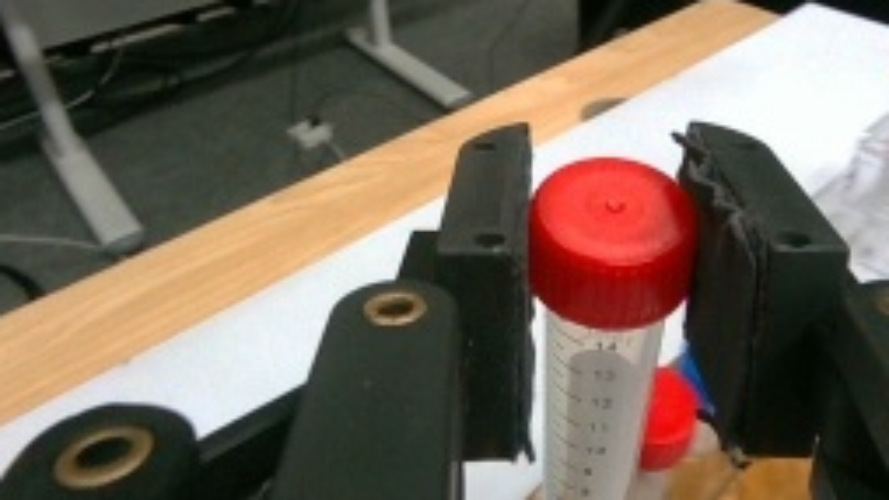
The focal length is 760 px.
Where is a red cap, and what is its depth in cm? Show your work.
Position in the image: (673, 400)
Edges: (662, 466), (680, 377)
Span in the image = sqrt((680 - 662)^2 + (466 - 377)^2) = 91 px
Actual span ≈ 1.9 cm
Distance = focal length * actual span / span in the image = 760 * 1.9 / 91 = 15.9 cm
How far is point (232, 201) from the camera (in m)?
1.47
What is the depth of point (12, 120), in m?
1.68
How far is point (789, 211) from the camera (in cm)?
7.7
